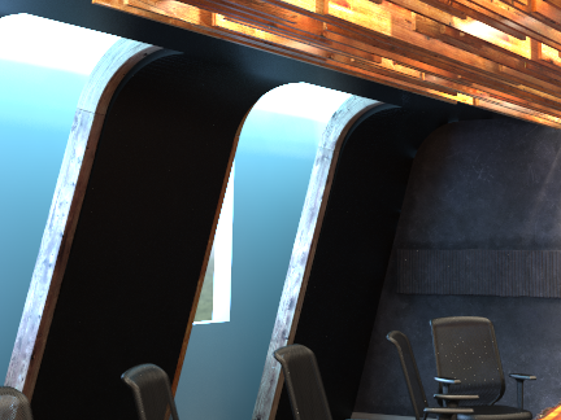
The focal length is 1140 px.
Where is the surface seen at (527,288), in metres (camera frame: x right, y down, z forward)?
(2.44, 0.77, 11.39)

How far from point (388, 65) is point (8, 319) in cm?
357

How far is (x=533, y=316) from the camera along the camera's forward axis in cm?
1138

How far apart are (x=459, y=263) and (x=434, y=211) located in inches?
23.5

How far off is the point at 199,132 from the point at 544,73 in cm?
278

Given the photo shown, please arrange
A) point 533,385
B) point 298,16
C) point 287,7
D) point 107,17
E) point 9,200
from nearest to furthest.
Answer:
point 287,7 → point 298,16 → point 107,17 → point 9,200 → point 533,385

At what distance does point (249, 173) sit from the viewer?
11693 mm

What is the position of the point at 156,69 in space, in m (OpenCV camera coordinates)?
(-0.87, -0.98, 8.02)

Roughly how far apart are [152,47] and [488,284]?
5.21m

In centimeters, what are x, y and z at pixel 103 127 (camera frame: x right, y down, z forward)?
(-123, -58, 807)

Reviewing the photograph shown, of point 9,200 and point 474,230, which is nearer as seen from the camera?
point 9,200

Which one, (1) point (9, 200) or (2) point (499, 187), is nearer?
(1) point (9, 200)

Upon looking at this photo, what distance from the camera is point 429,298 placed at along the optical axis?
1199 cm

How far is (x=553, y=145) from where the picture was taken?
1129 cm

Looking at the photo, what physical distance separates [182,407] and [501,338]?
10.5 feet

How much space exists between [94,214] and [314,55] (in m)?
2.18

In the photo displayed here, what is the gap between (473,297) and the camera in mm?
11721

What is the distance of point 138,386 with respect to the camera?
16.9 ft

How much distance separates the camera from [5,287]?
29.4 feet

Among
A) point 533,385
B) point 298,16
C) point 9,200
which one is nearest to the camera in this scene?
point 298,16

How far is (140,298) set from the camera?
892 cm

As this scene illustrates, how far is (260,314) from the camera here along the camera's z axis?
11860 millimetres

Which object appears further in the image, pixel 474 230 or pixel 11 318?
pixel 474 230
